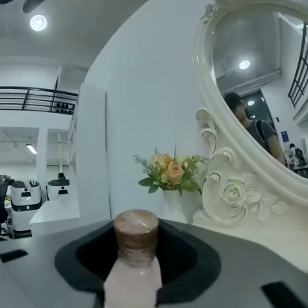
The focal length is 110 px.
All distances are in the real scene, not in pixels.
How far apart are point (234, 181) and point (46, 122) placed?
350.1 centimetres

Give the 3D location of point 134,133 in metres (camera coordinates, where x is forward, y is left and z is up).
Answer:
(0.605, 0.106, 0.113)

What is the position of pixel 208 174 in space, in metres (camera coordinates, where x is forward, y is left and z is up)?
(0.280, -0.141, -0.051)

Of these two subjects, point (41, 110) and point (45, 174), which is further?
point (41, 110)

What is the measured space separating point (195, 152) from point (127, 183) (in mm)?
433

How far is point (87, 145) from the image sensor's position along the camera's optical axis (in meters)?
0.77

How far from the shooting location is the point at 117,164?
2.391ft

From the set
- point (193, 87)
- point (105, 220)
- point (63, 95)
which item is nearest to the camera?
point (193, 87)

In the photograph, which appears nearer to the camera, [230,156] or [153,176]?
[230,156]

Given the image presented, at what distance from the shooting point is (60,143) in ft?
9.37

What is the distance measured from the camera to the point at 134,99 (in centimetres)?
62.9

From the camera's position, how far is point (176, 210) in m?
0.30

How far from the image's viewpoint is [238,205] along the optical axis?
20.9 cm

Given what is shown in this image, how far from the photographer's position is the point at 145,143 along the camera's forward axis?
1.764ft

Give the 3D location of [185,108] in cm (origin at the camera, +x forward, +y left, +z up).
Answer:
(39.1, -11.4, 16.0)

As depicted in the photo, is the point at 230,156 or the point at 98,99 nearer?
the point at 230,156

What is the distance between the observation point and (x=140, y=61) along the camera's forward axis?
60.8 cm

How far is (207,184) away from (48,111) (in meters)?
3.65

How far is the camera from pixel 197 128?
357mm

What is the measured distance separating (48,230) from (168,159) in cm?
85.0

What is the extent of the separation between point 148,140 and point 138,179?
0.20 m

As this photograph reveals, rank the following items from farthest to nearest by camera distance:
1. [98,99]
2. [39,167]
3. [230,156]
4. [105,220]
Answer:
[39,167] > [98,99] > [105,220] > [230,156]

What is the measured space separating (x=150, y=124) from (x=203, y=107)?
27.3 centimetres
